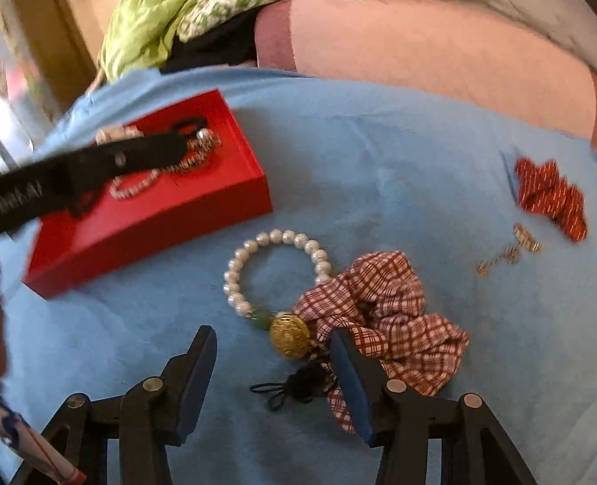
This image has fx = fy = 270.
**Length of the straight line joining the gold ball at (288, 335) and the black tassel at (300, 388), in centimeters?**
2.9 cm.

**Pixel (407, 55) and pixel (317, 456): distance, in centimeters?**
52.5 cm.

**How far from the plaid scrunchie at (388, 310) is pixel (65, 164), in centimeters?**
14.2 cm.

